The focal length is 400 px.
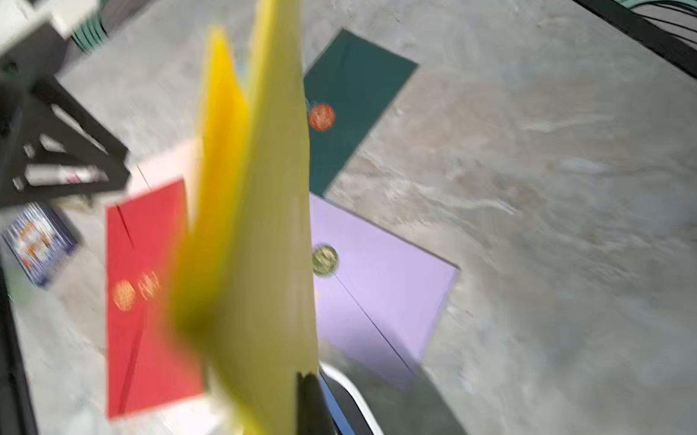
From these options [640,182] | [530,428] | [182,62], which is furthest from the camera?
[182,62]

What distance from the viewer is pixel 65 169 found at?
248 millimetres

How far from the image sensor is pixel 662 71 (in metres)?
0.406

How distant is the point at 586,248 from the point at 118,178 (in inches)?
14.91

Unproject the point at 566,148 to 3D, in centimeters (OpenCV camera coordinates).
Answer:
(19.4, -6.2, 40.1)

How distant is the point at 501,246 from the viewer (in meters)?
0.388

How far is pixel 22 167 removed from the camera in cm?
21.0

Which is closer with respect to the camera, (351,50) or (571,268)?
(571,268)

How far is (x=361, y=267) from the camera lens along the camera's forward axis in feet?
1.301

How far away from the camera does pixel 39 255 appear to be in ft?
1.405

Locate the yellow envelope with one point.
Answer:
(275, 186)

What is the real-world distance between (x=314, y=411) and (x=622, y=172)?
396 mm

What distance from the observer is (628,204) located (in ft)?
1.260

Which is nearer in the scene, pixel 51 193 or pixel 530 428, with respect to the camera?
pixel 51 193

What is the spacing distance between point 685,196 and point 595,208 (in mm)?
66

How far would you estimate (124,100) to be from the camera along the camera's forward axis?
49.7 cm

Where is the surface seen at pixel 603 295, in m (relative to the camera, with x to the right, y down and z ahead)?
(0.200, 0.055, 0.371)

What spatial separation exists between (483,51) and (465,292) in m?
0.231
